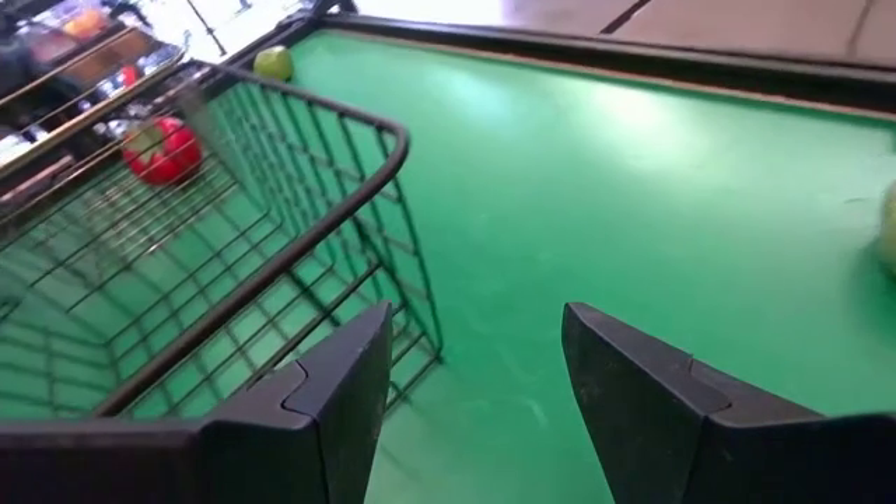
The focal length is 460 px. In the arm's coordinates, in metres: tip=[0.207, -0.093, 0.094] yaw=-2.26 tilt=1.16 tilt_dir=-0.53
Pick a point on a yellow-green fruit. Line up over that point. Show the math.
Yellow-green fruit: at (888, 221)
Going straight down, the gripper lands at: (564, 473)
Error right in the image ~ 0.146 m
Error up in the image ~ 0.074 m
Image right, in the arm's axes = (cos(yaw), sin(yaw)) = (cos(-2.26), sin(-2.26)) = (-0.636, -0.772)
Image up, in the arm's axes = (-sin(yaw), cos(yaw)) = (0.772, -0.636)
Move = error right * image right + error up * image up = 0.146 * (-0.636, -0.772) + 0.074 * (0.772, -0.636) = (-0.036, -0.160) m
Goal = tip + move = (0.207, -0.093) + (-0.036, -0.160) = (0.171, -0.253) m
Length of the move = sqrt((-0.036)**2 + (-0.160)**2) = 0.164 m
Lined up before the move (within 0.02 m)? 0.164 >= 0.02, so no
